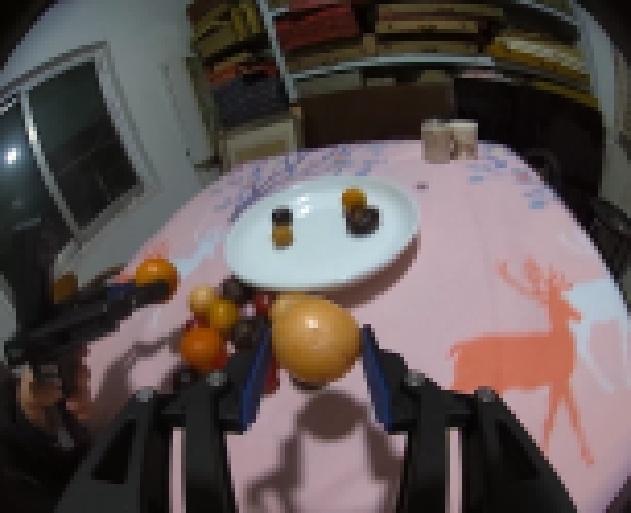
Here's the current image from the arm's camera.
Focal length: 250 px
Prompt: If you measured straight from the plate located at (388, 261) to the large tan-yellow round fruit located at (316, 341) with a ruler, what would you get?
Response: 5.9 inches

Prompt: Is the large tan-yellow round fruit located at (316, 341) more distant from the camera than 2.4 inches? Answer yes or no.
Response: yes

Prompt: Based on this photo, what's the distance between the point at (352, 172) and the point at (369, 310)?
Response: 14.3 inches

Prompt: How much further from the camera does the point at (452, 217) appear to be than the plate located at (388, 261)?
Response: 3.3 inches

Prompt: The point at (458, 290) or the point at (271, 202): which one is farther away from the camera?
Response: the point at (271, 202)

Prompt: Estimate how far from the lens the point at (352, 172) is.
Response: 20.2 inches

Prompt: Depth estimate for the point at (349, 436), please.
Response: 5.7 inches

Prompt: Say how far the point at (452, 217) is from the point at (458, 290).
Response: 5.4 inches

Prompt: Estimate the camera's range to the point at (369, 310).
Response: 9.3 inches

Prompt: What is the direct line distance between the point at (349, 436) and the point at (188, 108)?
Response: 73.4 inches

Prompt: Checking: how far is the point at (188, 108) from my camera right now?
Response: 52.0 inches

